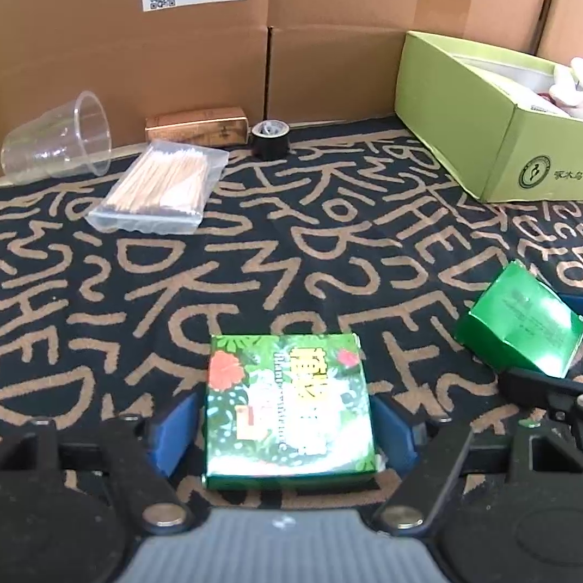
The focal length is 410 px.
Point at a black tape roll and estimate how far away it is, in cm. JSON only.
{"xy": [272, 141], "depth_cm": 29.0}
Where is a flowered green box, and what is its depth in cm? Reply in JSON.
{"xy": [290, 410], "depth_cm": 13.9}
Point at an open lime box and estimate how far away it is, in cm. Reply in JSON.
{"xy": [527, 127], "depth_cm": 22.6}
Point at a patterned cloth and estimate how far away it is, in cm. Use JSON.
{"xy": [227, 274], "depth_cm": 21.6}
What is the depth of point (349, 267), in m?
0.226
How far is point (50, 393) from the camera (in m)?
0.162
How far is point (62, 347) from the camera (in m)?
0.178
